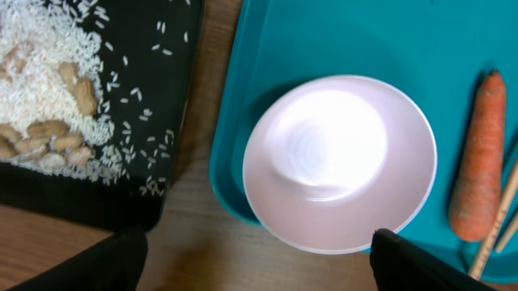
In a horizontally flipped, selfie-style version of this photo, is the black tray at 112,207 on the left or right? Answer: right
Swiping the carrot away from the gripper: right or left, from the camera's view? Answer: right
